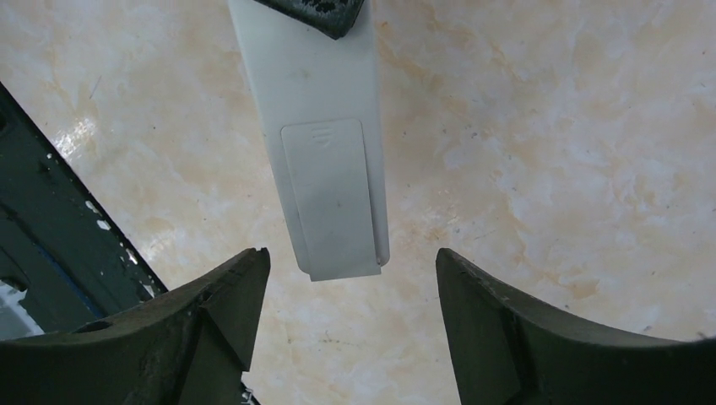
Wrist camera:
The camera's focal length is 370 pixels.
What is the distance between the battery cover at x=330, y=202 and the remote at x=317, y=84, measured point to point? approx 38 mm
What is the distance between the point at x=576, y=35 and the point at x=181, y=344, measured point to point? approx 257 mm
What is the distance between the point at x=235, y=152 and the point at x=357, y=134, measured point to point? approx 176 mm
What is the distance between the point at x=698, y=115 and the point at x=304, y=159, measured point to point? approx 257 mm
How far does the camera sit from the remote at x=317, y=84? 98 mm from the camera.
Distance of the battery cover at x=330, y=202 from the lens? It's about 119 mm away.
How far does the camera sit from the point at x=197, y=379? Estimated at 89 mm.
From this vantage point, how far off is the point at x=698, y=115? Looks like 223 mm.
